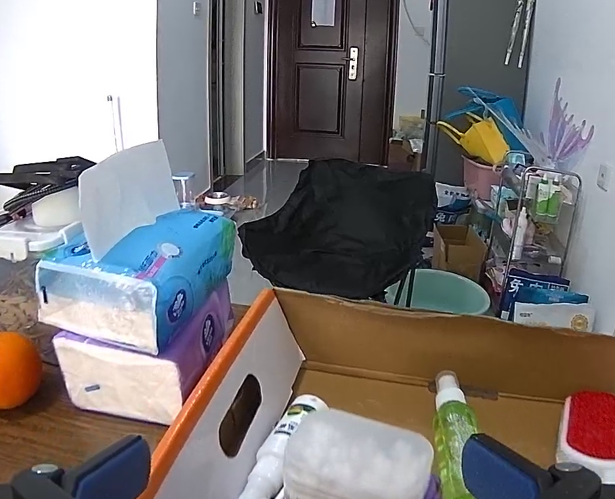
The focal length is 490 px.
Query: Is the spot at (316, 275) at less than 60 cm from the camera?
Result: no
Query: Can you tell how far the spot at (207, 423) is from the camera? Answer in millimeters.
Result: 248 mm
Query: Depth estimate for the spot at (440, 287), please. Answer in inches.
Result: 74.4 in
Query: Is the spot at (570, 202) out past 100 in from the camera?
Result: no
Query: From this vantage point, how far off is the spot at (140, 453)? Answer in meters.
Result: 0.119 m
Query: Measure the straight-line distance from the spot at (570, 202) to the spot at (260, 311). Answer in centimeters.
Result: 172.7 cm
